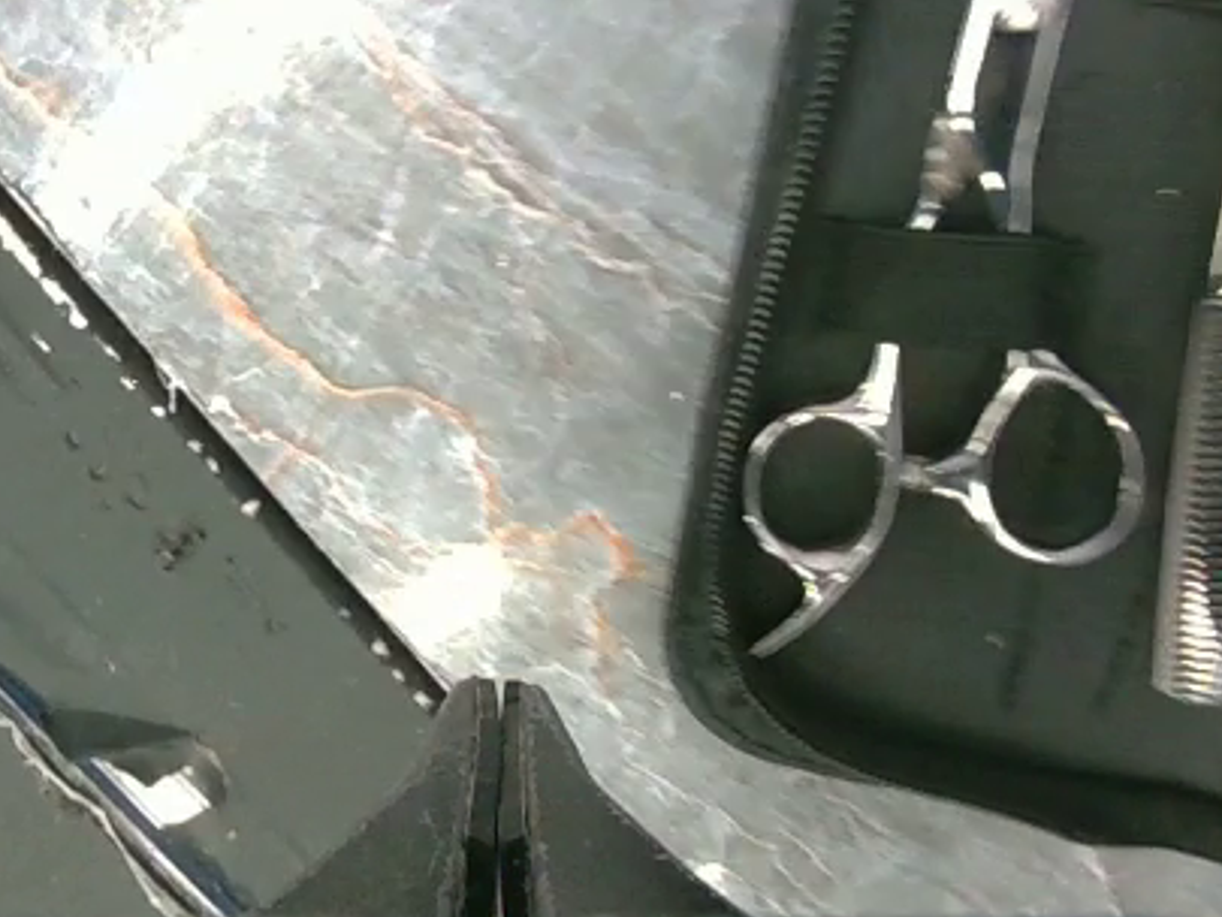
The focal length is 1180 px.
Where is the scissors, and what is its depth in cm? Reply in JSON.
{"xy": [1012, 1], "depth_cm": 15.7}
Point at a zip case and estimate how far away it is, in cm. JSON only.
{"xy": [979, 674], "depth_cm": 19.1}
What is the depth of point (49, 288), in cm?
18.9
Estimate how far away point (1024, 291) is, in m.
0.169
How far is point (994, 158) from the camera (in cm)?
16.5
